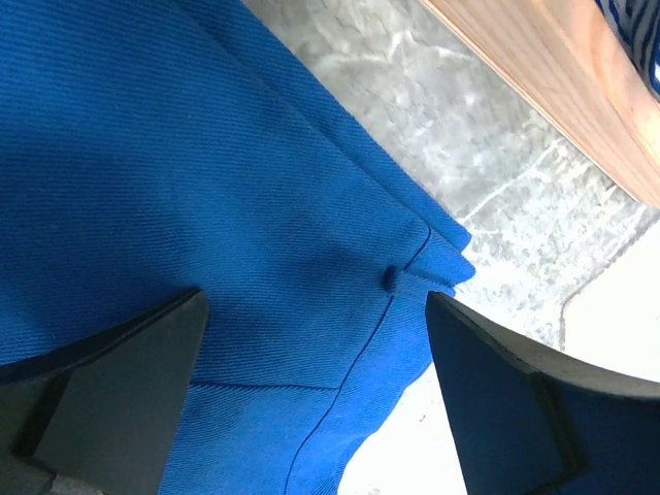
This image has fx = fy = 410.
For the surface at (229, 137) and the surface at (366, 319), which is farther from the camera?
the surface at (366, 319)
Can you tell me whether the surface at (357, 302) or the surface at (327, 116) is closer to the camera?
the surface at (327, 116)
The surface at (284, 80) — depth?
about 13.1 centimetres
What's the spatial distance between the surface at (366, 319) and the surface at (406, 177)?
about 6.7 centimetres
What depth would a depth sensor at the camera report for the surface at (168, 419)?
about 11.9 centimetres
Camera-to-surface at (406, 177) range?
about 17.5 centimetres
